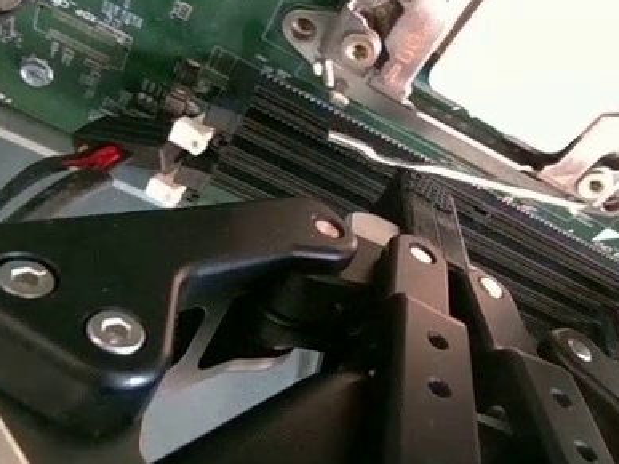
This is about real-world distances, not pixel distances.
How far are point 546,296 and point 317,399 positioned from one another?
132mm

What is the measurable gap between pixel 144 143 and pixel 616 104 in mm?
108

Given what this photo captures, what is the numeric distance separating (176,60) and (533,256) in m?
0.112

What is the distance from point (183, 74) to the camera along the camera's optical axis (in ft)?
0.523

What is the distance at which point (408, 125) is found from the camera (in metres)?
0.155

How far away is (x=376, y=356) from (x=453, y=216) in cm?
6.0

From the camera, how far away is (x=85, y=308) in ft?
0.250

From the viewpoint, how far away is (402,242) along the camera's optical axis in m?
0.120

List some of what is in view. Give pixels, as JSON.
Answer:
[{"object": "thin wire locking lever", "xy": [394, 164]}]

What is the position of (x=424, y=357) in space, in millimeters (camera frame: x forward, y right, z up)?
(87, 16, -17)

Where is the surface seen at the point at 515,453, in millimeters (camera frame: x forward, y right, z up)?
(86, 29, -31)

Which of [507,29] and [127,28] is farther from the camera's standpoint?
[127,28]

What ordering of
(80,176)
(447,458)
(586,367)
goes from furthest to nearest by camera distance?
(80,176) > (586,367) > (447,458)

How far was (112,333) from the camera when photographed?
7.4 centimetres

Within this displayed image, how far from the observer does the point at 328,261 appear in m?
0.110

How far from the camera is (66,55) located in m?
0.161

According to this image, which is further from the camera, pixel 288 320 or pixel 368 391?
pixel 288 320

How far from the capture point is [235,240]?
0.101 metres
